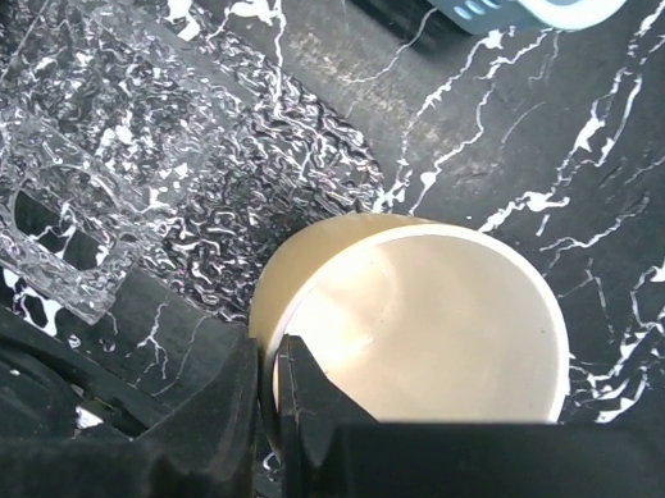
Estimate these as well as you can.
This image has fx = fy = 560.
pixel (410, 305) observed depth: 0.199 m.
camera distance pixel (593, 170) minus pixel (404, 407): 0.099 m.
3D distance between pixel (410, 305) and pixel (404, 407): 0.035 m.
